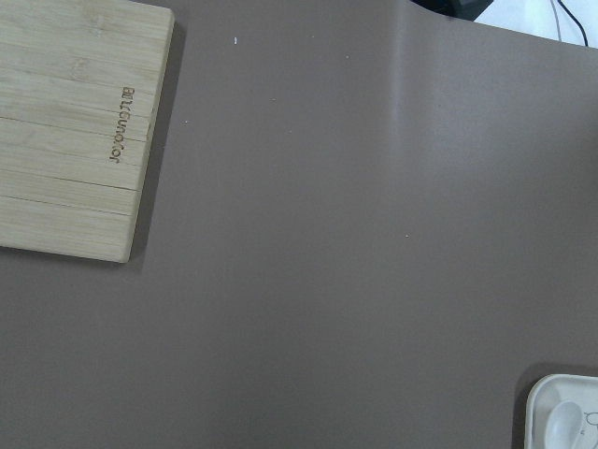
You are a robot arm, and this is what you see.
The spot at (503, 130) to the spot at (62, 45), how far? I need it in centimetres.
Roughly 43 centimetres in a straight line.

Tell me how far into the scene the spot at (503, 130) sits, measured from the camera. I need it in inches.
It's about 18 inches away.

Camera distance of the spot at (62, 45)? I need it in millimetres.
Somewhere near 388 millimetres.

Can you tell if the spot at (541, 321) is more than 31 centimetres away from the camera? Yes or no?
yes

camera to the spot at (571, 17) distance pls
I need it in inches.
23 inches.

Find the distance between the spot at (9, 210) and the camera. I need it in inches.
The camera is 14 inches from the spot at (9, 210).

